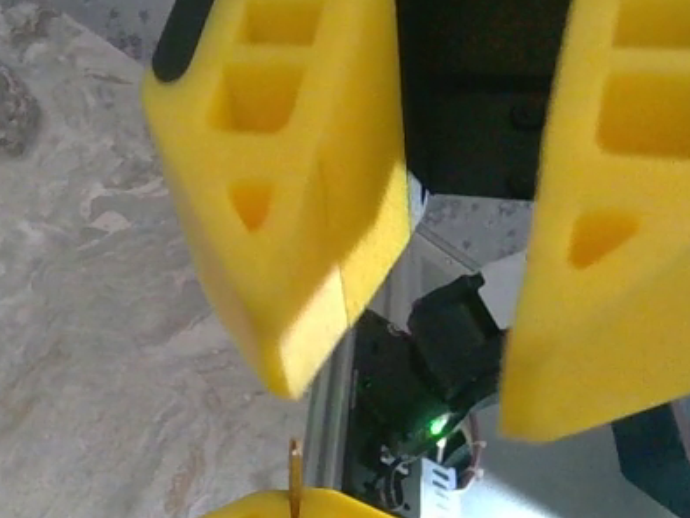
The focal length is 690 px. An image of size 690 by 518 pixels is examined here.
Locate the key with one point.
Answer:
[293, 485]

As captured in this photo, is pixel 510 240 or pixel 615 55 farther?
pixel 510 240

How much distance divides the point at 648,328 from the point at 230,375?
1.518 ft

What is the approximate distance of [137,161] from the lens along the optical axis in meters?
0.585

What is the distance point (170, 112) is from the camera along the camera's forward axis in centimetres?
8.0

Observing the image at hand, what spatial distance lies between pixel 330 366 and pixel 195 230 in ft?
1.702

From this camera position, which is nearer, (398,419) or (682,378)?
(682,378)

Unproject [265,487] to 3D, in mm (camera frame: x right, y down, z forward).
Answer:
(-55, 156, 464)

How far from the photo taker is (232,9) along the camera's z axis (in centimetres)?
8.7

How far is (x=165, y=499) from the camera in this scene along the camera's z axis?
0.408 metres

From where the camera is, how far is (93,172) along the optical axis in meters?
0.543

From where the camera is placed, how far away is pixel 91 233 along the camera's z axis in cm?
50.1

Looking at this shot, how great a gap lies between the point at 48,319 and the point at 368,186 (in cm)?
39.1

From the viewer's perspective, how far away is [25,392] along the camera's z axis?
389 mm

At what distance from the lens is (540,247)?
6.2 centimetres

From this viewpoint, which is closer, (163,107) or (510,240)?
(163,107)

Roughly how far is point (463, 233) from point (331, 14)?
0.792m

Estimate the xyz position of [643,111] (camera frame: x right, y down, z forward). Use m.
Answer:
(0.029, -0.015, 0.070)
